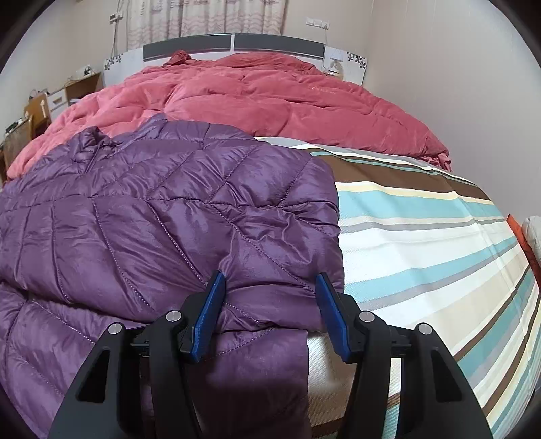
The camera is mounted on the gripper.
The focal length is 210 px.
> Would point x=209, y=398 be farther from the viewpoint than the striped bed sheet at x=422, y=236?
nope
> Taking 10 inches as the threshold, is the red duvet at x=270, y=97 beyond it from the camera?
yep
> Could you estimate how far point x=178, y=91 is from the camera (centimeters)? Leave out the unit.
52.3
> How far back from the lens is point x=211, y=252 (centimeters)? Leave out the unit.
12.2
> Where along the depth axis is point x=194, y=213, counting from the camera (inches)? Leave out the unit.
5.3
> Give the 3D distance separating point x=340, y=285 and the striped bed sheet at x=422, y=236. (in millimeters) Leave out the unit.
146
